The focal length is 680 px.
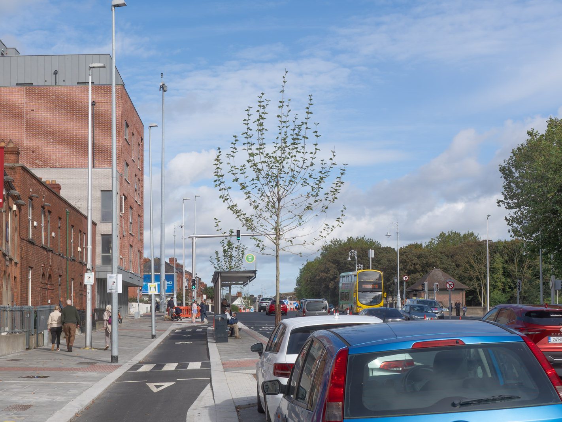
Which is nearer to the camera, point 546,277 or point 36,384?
point 36,384

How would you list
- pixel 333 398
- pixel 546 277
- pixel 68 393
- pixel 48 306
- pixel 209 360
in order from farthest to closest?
1. pixel 546 277
2. pixel 48 306
3. pixel 209 360
4. pixel 68 393
5. pixel 333 398

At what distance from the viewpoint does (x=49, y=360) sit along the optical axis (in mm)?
21000

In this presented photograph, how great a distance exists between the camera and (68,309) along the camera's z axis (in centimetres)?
2458

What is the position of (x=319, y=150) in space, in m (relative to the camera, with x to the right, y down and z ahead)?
(1.25, -1.99, 22.19)

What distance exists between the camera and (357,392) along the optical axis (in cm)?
375

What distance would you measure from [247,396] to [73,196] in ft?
133

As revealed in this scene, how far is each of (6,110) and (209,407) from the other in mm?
45275

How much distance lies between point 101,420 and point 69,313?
14.7 m

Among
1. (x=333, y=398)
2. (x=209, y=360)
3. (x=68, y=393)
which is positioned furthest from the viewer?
(x=209, y=360)

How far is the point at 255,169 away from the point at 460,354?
18720 millimetres

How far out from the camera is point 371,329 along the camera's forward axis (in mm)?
4469

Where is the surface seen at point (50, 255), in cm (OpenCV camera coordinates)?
(-1109, 215, 3262)

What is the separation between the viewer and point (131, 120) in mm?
57000

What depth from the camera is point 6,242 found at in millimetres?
25469

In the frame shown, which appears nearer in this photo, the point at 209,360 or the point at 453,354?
the point at 453,354

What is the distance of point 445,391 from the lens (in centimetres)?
378

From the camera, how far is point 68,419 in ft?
34.2

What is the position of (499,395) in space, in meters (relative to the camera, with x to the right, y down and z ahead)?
(1.22, 1.03, 3.78)

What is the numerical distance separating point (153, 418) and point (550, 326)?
8175 mm

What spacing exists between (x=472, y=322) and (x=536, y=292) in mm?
75445

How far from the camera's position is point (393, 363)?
12.8ft
